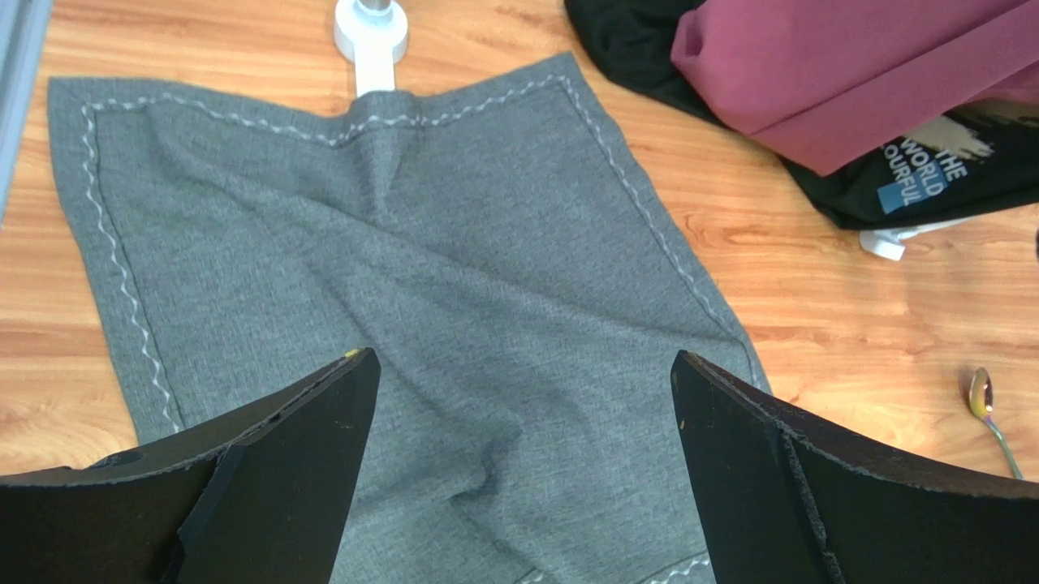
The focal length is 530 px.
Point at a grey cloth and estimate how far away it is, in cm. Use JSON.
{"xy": [438, 228], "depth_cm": 42.2}
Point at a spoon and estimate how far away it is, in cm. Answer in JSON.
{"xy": [979, 396], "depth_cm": 51.1}
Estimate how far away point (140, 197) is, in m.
0.369
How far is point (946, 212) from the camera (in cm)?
45.6
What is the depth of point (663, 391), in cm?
43.7
